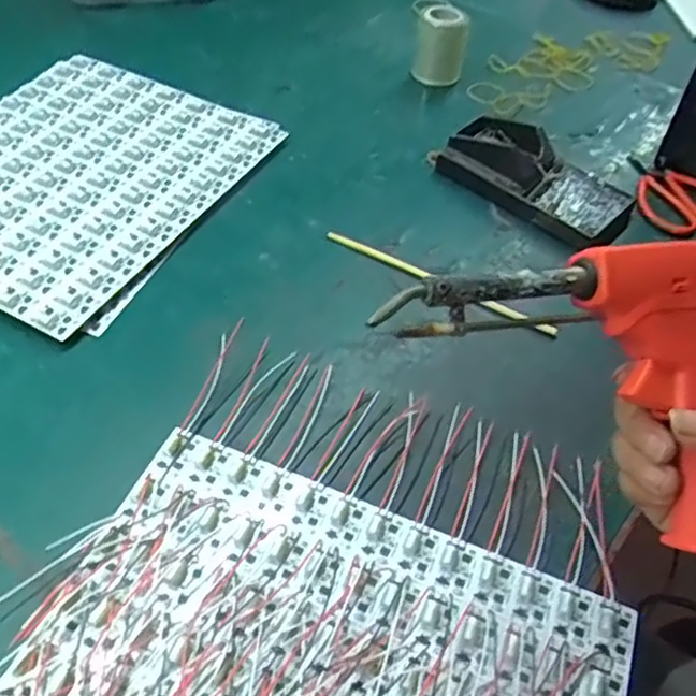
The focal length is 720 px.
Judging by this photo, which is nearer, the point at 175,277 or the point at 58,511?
the point at 58,511

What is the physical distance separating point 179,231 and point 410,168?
22.9 cm

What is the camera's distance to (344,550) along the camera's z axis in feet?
1.346

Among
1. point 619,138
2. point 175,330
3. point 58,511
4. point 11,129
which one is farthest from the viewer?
point 619,138

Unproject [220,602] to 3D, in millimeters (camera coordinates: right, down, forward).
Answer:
(-68, 135, 382)

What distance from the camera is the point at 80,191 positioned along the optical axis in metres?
0.578

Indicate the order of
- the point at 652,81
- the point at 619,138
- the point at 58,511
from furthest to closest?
1. the point at 652,81
2. the point at 619,138
3. the point at 58,511

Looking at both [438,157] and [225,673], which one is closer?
[225,673]

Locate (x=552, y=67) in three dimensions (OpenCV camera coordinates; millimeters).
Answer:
(232, -319, 815)

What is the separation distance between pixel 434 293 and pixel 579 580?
0.696 feet

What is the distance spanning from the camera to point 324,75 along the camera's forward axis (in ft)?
2.531

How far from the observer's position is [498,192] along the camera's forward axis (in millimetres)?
628

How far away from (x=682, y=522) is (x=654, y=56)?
69.8 centimetres

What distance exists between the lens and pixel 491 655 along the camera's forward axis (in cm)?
37.9

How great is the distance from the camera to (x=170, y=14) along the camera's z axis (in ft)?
2.785

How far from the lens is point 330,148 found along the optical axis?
2.185 feet

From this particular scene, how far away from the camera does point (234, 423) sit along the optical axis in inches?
18.22

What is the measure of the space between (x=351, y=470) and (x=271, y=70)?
1.673ft

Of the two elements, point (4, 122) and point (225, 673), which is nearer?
point (225, 673)

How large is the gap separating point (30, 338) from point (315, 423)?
8.11 inches

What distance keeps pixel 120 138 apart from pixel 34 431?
0.299 meters

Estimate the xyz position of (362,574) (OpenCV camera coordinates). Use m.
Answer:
(0.008, 0.126, 0.399)

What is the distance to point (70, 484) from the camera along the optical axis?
43.0 centimetres
